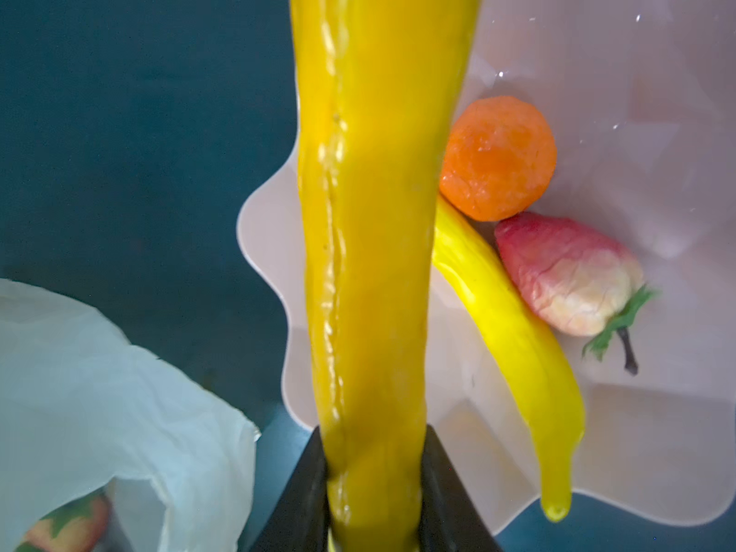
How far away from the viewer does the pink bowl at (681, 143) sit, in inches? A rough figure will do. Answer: 5in
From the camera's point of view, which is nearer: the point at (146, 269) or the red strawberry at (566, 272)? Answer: The red strawberry at (566, 272)
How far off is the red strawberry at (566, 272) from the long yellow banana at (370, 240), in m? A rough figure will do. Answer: 0.12m
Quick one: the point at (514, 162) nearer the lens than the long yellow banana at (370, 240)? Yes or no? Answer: No
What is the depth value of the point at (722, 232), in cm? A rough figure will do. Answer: 13cm
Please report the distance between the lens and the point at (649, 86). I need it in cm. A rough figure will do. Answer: 14cm
